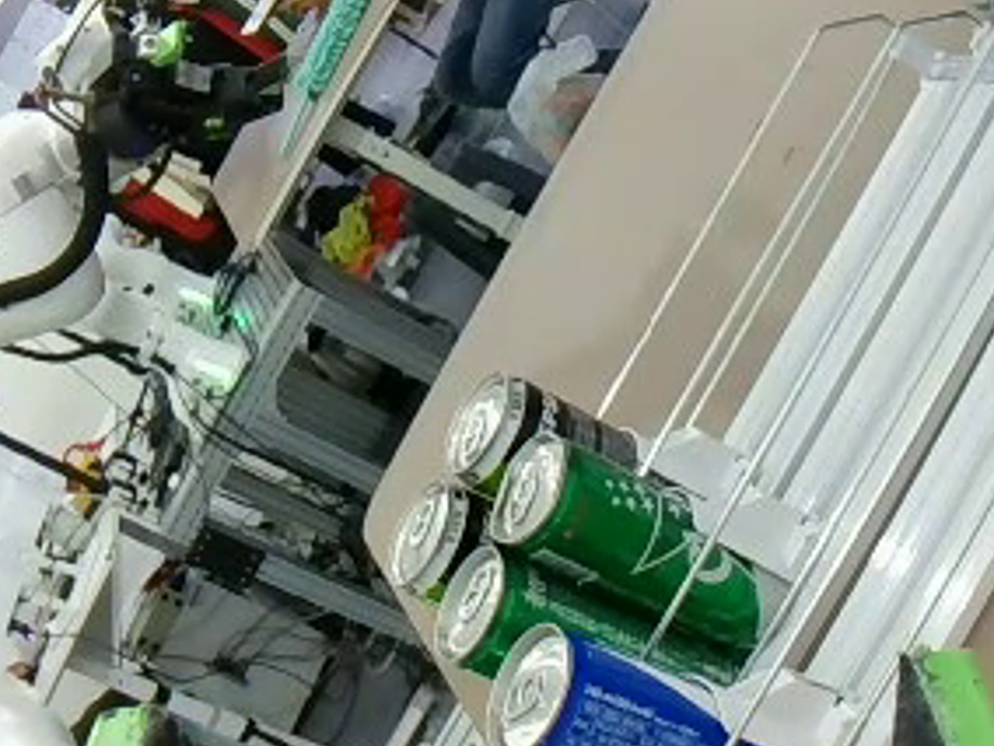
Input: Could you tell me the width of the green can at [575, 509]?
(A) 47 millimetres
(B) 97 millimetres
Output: (A)
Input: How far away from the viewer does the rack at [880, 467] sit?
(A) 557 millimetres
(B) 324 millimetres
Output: (A)
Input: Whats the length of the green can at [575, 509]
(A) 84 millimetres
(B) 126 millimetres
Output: (B)
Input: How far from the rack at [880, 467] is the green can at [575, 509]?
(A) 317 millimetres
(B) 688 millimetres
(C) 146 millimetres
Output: (C)
